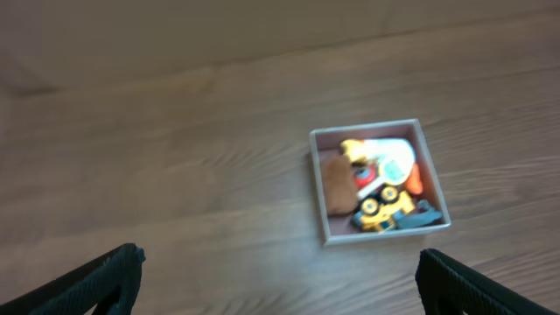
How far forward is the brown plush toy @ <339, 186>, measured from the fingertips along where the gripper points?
approx. 337 millimeters
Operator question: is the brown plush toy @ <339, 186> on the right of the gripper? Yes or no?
yes
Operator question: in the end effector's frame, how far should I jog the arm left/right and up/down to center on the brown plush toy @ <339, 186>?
right by 97 millimeters / down by 181 millimeters
